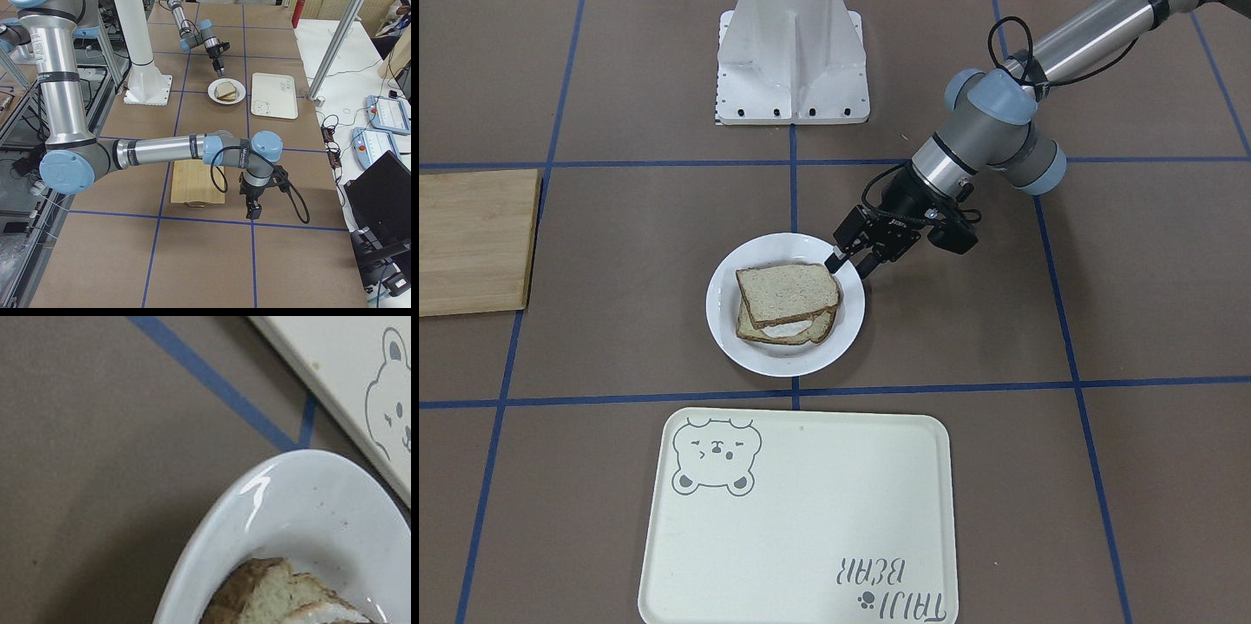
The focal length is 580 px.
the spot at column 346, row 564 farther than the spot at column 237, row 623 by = 8 cm
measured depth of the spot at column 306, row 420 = 30 cm
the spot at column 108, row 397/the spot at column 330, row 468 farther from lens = The spot at column 330, row 468
